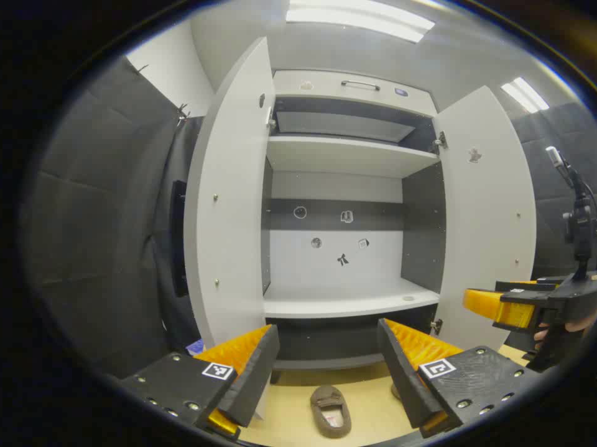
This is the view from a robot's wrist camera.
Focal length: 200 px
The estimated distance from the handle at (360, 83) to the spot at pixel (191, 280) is 732mm.
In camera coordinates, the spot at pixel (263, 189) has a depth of 577mm.
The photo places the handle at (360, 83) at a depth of 478mm.
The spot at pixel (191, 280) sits 161mm from the camera.
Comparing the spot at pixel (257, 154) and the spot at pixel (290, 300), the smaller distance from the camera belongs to the spot at pixel (257, 154).
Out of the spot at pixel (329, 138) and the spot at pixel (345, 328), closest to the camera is the spot at pixel (329, 138).
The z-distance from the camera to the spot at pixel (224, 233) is 235mm.
